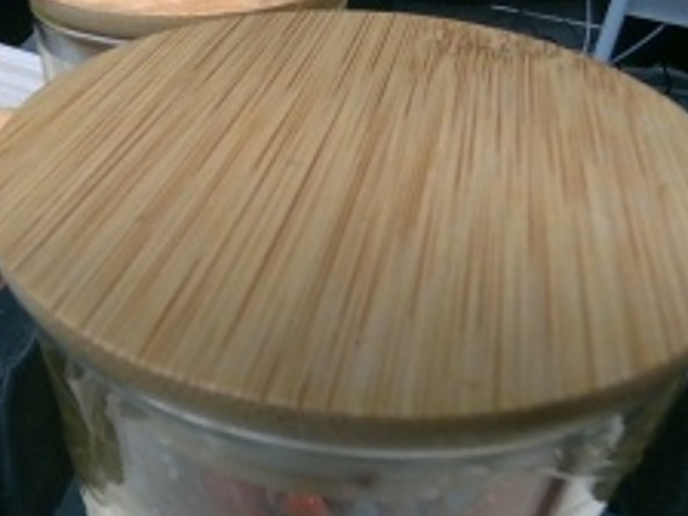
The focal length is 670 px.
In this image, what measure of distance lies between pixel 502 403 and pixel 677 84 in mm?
2210

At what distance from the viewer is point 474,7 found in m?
2.090

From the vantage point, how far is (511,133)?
6.9 cm

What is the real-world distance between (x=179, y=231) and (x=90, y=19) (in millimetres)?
74

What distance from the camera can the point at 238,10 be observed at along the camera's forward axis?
0.111 m

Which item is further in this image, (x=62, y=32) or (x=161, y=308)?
(x=62, y=32)

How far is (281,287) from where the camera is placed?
50mm

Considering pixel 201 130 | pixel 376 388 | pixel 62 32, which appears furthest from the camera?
pixel 62 32

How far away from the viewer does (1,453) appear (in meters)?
0.063

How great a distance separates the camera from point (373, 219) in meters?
0.057

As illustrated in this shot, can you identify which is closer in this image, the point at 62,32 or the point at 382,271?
the point at 382,271

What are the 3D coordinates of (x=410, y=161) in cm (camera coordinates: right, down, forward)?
(0.6, -0.9, 6.4)

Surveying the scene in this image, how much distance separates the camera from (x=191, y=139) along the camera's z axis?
65 mm

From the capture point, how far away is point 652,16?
171.0 centimetres

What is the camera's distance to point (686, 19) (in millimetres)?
1686

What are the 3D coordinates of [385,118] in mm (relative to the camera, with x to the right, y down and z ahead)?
(4, -15, 71)

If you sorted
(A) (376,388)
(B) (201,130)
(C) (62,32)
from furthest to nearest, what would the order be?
1. (C) (62,32)
2. (B) (201,130)
3. (A) (376,388)

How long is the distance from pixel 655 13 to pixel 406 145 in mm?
1889

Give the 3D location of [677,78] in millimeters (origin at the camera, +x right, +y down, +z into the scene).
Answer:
(934, -510, 2000)

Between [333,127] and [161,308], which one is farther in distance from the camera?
[333,127]

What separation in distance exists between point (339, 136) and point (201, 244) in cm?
2.1
